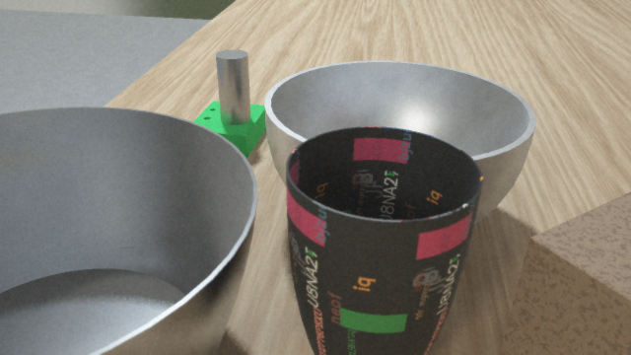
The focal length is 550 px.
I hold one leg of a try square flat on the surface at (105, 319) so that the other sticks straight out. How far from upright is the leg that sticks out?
about 0 degrees
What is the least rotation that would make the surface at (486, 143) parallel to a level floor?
about 70 degrees
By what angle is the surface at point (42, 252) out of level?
about 69 degrees
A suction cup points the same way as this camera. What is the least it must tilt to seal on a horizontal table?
about 60 degrees
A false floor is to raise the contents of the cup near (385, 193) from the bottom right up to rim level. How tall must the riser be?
about 107 mm
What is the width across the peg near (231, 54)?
about 28 mm
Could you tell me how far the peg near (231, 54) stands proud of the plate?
about 62 mm
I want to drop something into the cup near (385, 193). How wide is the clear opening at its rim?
about 83 mm
